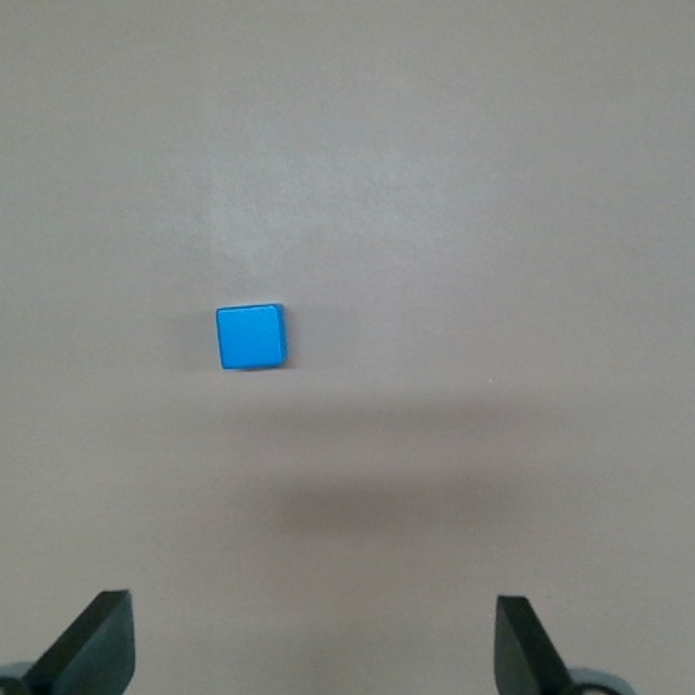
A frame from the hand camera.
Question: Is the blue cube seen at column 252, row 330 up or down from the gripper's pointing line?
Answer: Up.

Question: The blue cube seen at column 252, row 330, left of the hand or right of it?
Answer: Left.

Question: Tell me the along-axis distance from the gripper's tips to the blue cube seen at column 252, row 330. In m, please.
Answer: 0.351 meters forward.

